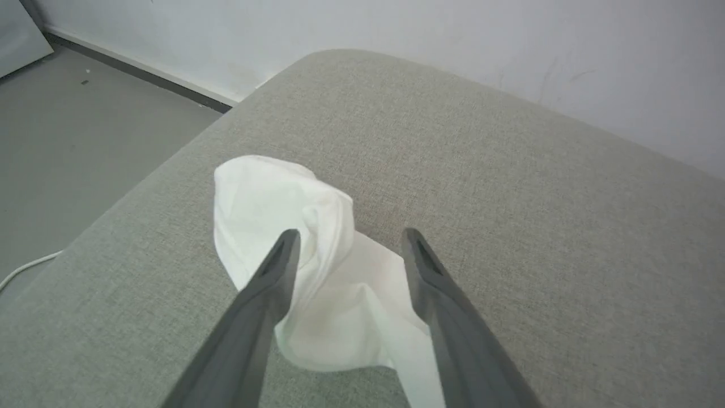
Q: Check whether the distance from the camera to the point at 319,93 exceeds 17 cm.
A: Yes
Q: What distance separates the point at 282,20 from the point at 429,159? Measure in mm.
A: Roughly 455 mm
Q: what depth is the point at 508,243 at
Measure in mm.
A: Roughly 174 mm
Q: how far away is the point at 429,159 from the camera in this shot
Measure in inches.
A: Roughly 8.5 in
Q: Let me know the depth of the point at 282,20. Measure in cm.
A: Roughly 50.1 cm
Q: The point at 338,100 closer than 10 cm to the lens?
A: No
